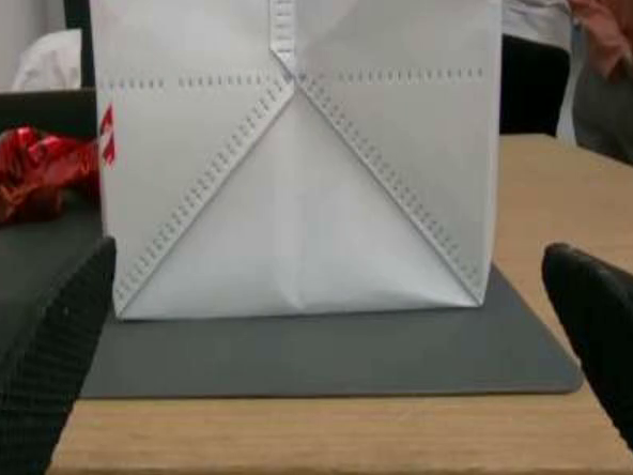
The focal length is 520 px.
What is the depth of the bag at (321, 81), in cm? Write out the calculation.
Actual size ≈ 19.0 cm
Opposite edges: (97, 81), (497, 81)
Size in the image = 497 − 97 = 400 px
Distance = focal length × actual size ÷ size in the image = 520 × 19.0 ÷ 400 = 24.7 cm
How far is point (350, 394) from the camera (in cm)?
20.4
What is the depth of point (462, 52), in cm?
24.3
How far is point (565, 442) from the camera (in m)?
0.17
